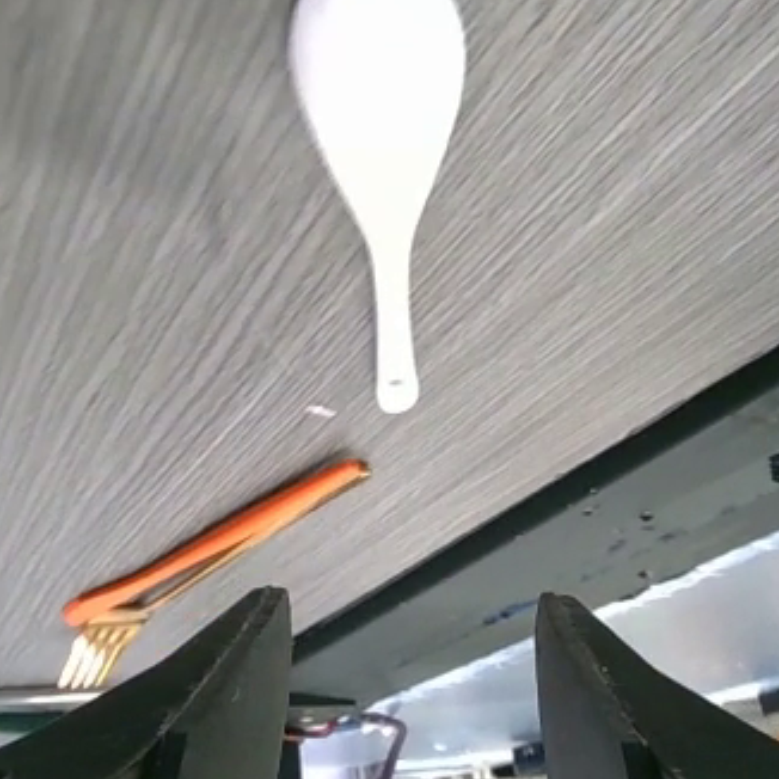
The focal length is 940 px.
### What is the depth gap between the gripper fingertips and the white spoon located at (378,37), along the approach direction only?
The along-axis distance from the fingertips to the white spoon located at (378,37) works out to 5.5 centimetres.

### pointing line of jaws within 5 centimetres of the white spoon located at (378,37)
no

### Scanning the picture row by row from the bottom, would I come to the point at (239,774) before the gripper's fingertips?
Yes.

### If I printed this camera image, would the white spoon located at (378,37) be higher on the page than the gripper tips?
Yes.

